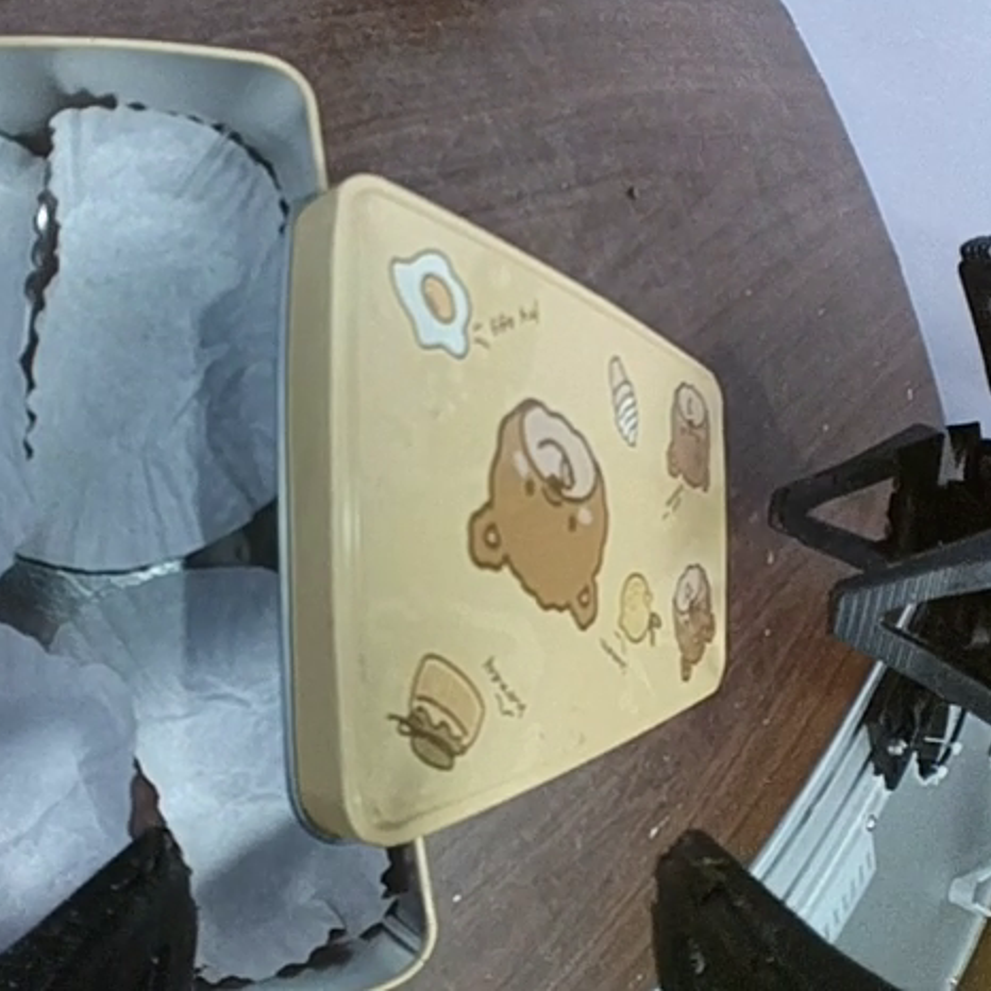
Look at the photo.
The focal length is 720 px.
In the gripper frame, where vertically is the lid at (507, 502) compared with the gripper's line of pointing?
0.028 m up
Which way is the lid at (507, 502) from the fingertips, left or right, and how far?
0.016 m to the right
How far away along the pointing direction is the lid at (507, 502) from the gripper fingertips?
approx. 0.065 m
